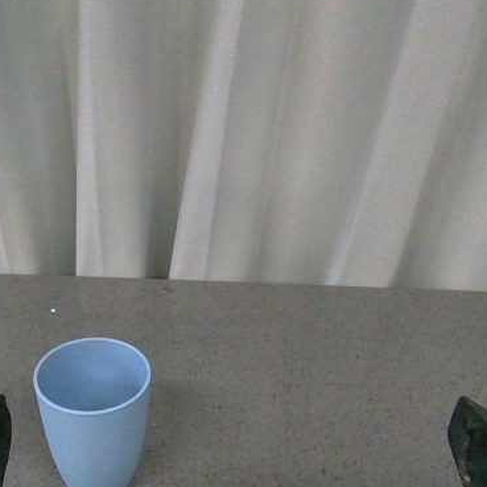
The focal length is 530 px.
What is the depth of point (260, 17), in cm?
50.1
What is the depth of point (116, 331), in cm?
57.7
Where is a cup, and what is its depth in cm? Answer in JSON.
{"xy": [90, 382], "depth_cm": 40.2}
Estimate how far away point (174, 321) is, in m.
0.599
